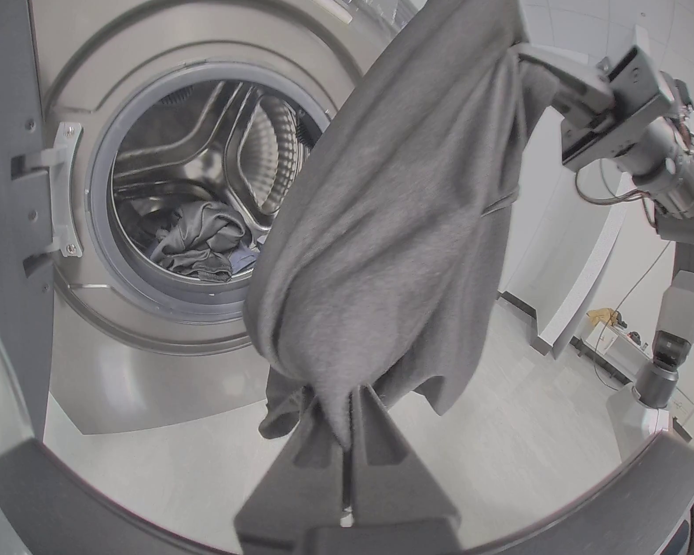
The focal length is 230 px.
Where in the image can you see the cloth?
(394, 220)

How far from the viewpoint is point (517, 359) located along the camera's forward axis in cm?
119.0

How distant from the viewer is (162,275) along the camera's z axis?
0.900 ft

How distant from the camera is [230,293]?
0.337 m

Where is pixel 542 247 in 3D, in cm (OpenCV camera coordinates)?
(202.3, -26.5, 190.8)

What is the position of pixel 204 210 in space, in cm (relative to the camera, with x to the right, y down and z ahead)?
(-24.6, -11.2, 34.1)

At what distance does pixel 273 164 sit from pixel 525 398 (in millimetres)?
1408

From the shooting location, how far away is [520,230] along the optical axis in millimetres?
1952

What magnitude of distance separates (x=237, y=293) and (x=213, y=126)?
0.350 meters

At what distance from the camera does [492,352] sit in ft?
3.805

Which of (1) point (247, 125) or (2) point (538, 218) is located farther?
(2) point (538, 218)

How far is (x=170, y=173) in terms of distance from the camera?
37.2 centimetres

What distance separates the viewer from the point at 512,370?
105.2cm

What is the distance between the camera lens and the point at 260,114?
1.402 feet

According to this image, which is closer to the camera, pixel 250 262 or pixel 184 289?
pixel 184 289

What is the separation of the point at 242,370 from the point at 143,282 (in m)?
0.254

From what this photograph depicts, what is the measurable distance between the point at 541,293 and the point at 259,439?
9.108ft

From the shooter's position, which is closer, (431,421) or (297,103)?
(297,103)
